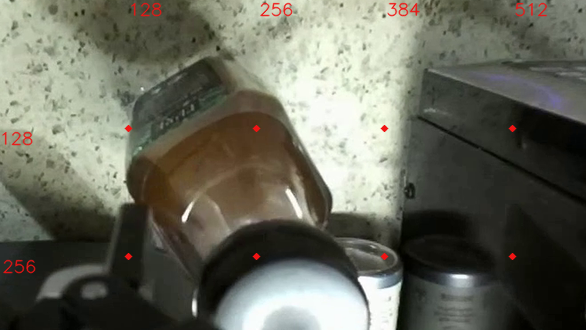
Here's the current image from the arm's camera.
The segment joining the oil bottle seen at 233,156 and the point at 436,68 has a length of 20 cm.
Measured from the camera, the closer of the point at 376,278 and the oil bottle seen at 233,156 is the oil bottle seen at 233,156.
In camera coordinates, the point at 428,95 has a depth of 34 cm.
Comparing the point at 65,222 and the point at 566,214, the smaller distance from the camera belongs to the point at 566,214.
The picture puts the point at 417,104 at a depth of 38 cm.
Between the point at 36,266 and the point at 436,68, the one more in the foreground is the point at 36,266.
